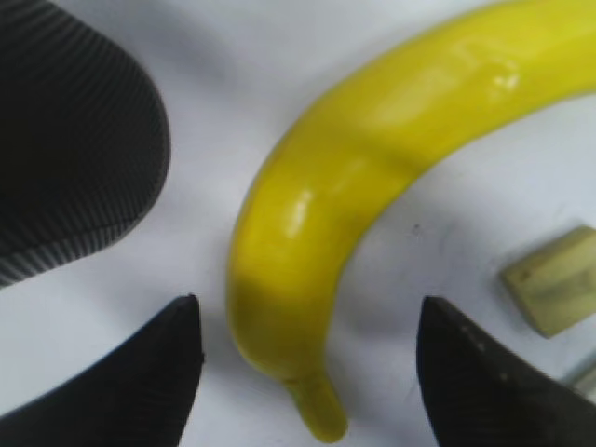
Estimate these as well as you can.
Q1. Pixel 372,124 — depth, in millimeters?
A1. 135 mm.

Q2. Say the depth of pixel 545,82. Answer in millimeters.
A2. About 135 mm from the camera.

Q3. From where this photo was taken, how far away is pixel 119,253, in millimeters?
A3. Its depth is about 163 mm.

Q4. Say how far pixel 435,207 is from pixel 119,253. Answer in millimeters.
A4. Around 112 mm, point to point.

